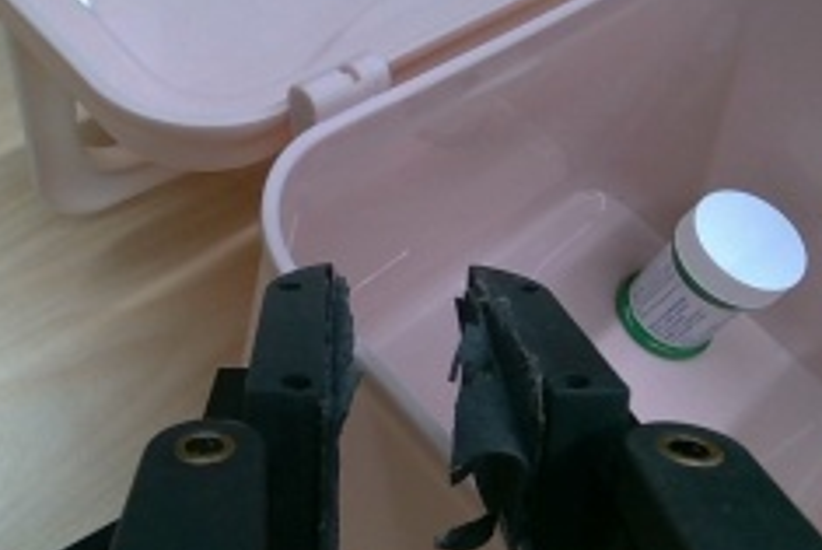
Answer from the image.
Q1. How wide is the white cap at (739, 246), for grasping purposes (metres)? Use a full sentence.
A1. The white cap at (739, 246) measures 0.038 m across.

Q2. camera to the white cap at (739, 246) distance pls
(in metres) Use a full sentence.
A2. Along the camera's viewing axis, the white cap at (739, 246) is 0.247 m out.

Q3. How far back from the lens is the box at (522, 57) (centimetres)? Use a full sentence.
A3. The distance between the lens and the box at (522, 57) is 17.6 cm.

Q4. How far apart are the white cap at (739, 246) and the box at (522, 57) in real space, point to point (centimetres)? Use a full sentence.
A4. Going straight from the white cap at (739, 246) to the box at (522, 57) covers 12.0 cm.

